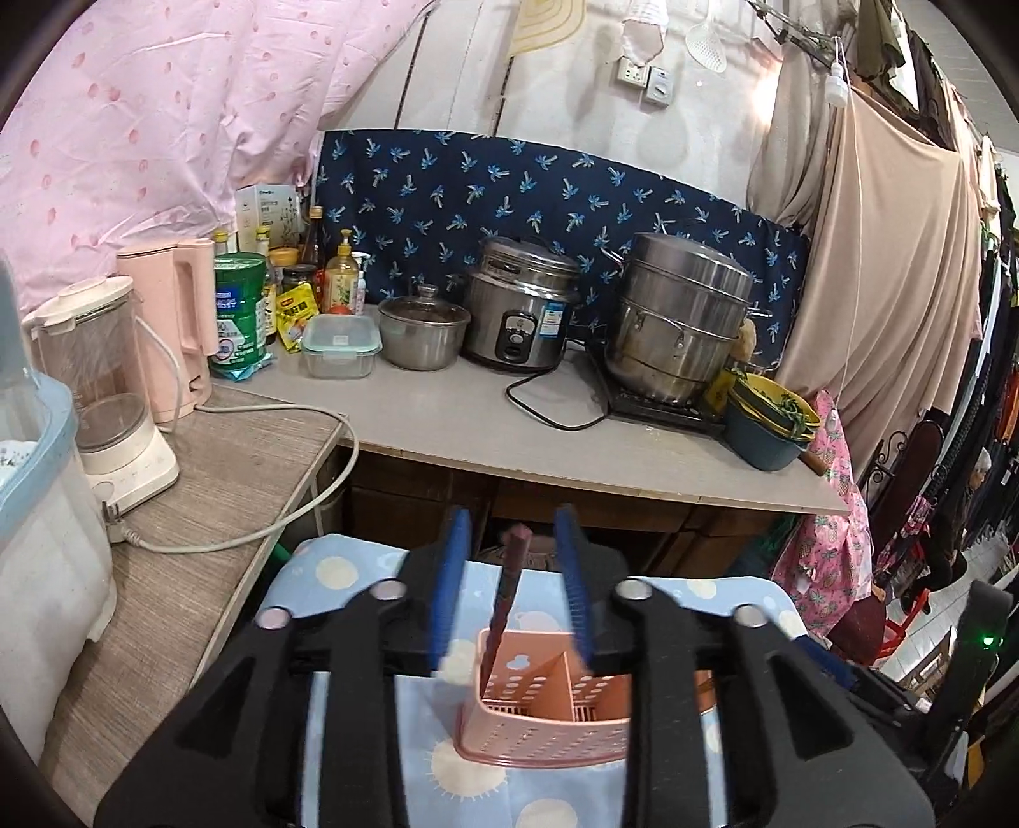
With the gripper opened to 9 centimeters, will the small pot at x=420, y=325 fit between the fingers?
no
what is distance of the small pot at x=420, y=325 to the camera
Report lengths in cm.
approx. 70.9 centimeters
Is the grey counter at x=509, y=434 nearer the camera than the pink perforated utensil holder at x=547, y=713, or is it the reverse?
the pink perforated utensil holder
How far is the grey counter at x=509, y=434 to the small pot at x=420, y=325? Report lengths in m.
approx. 0.271 meters
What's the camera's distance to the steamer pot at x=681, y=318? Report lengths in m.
approx. 0.673 meters
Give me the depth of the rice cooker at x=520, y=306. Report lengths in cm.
approx. 75.4 centimeters
